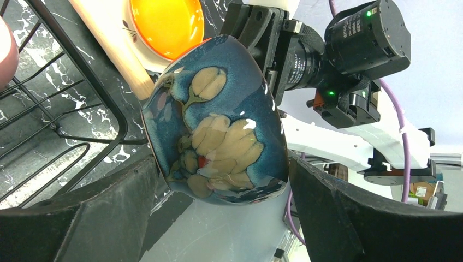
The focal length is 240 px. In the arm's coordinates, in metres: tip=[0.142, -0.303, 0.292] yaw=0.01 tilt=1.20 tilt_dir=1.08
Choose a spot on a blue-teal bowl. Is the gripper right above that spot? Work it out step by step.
Blue-teal bowl: pixel (218, 131)
Spot straight below the gripper: (223, 161)
Gap right in the picture ≈ -0.026 m
Gap up in the picture ≈ 0.016 m
Picture right, in the arm's axes = (cos(yaw), sin(yaw)) = (cos(0.01), sin(0.01)) = (1.000, 0.010)
Picture up, in the arm's axes = (-sin(yaw), cos(yaw)) = (-0.010, 1.000)
Move = gap right · picture right + gap up · picture up = -0.026 · (1.000, 0.010) + 0.016 · (-0.010, 1.000) = (-0.026, 0.016) m
New position = tip + move = (0.142, -0.303) + (-0.026, 0.016) = (0.116, -0.287) m
Distance to move = √((-0.026)² + 0.016²) = 0.031 m
Lined up (within 0.02 m)? 0.031 ≥ 0.02, so no
